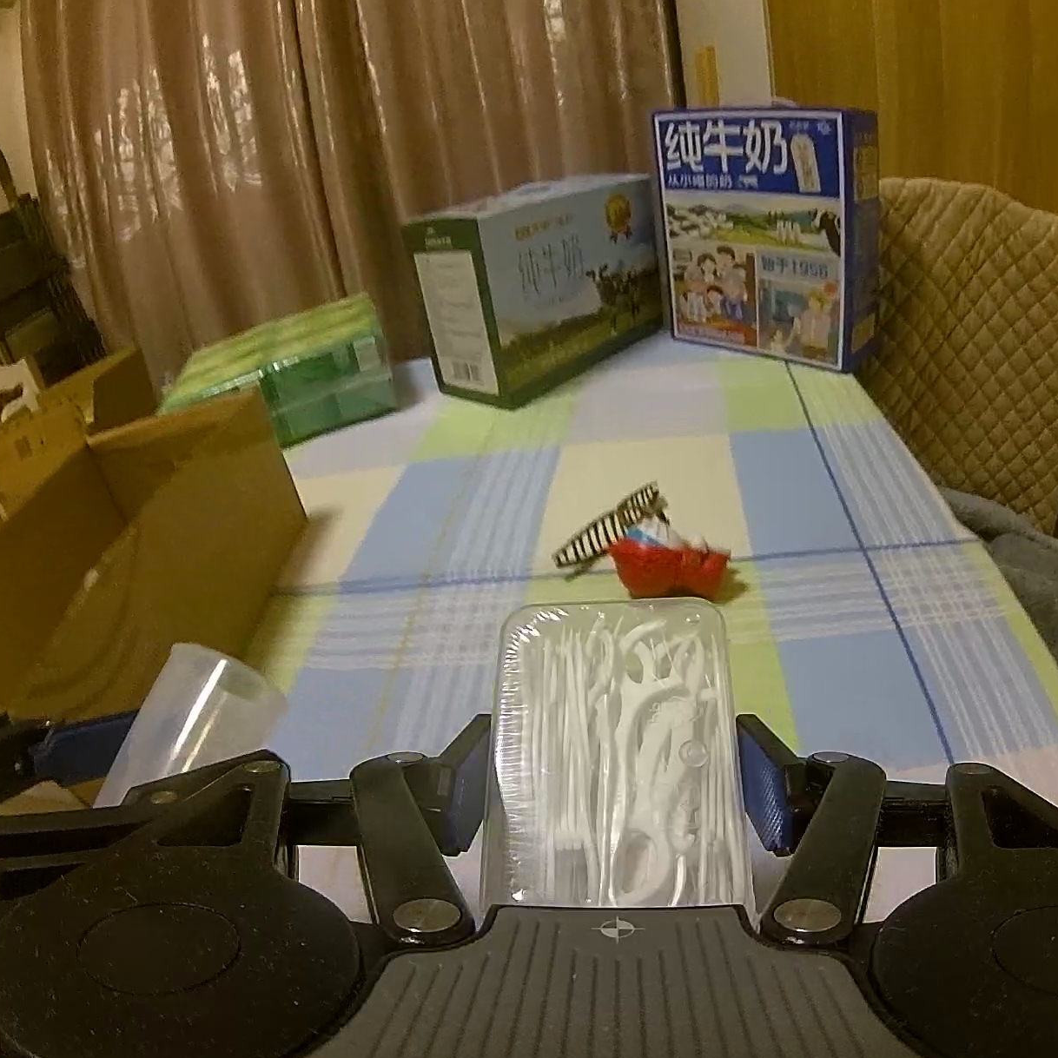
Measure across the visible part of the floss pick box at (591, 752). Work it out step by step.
Actual size ≈ 4.8 cm
Edge pixels: (494, 750), (737, 757)
Apparent size = √((737 - 494)² + (757 - 750)²) = 243 px
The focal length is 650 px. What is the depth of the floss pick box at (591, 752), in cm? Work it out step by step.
Distance from the camera = focal length × actual size / apparent size = 650 × 4.8 / 243 = 12.8 cm
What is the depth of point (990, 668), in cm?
32.3
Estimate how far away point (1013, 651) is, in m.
0.33
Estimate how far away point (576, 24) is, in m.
1.09
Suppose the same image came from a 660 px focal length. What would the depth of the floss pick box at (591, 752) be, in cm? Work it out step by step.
Distance from the camera = focal length × actual size / apparent size = 660 × 4.8 / 243 = 13.0 cm
